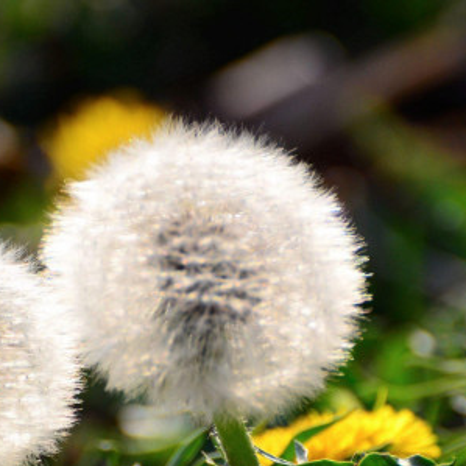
(1) Width of the dandelion seed at pixel (208, 271) greater than 30 millimetres? Write 1 for yes and 0 for no.
Solution: 1
(2) Give the depth of the dandelion seed at pixel (208, 271) relative to the camera. No need to be exact. Spell it out.
Solution: one hundred sixty-six millimetres
